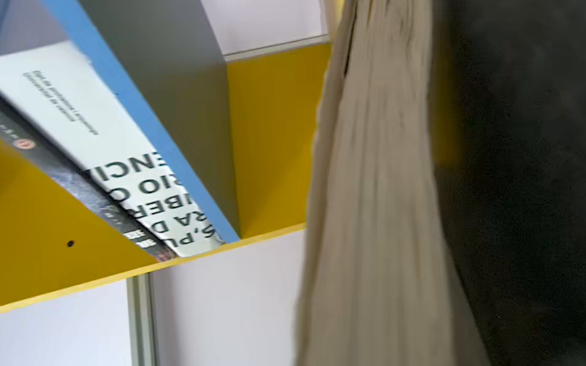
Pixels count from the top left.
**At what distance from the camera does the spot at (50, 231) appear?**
It's 42.4 cm away.

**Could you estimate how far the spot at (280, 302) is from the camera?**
The camera is 75.4 cm from the spot at (280, 302).

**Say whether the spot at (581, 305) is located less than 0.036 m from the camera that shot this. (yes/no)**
no

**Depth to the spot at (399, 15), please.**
Roughly 9.4 cm.

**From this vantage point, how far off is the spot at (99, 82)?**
Roughly 21.6 cm.

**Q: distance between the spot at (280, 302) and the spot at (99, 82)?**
Looks like 58.9 cm.

